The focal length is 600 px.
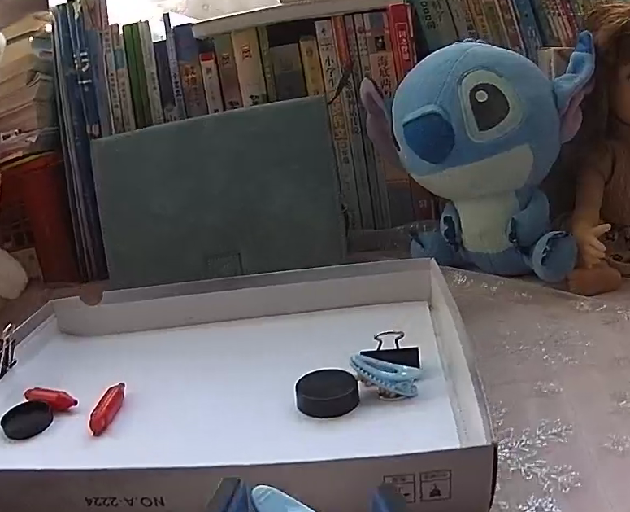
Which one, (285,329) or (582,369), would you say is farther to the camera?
(285,329)

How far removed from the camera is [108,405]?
1.062 ft

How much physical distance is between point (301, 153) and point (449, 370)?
251mm

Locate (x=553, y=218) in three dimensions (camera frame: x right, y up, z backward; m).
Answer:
(0.190, 0.034, -0.461)

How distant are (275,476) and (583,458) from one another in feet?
0.47

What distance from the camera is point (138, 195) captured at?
0.52 m

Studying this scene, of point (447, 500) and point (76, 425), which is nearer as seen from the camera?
point (447, 500)

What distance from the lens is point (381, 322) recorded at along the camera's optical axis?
15.88 inches

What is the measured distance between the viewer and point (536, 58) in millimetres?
573

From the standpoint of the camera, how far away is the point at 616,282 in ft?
1.38

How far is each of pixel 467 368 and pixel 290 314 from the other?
18.0 cm

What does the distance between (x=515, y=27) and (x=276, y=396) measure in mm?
454

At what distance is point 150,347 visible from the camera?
418 millimetres

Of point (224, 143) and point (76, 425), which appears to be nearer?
point (76, 425)

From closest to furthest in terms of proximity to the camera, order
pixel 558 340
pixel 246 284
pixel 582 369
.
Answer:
pixel 582 369
pixel 558 340
pixel 246 284

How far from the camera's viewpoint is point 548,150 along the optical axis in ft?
1.39

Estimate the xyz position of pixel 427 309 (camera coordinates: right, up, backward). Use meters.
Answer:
(0.077, -0.036, -0.414)

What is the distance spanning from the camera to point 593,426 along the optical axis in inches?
10.61

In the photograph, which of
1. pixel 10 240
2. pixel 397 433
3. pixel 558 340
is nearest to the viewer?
pixel 397 433

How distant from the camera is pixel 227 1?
0.73m

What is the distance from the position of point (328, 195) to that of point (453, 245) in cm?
11.2

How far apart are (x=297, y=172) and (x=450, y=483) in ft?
1.13

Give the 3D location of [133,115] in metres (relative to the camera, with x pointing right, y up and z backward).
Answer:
(-0.180, 0.145, -0.582)
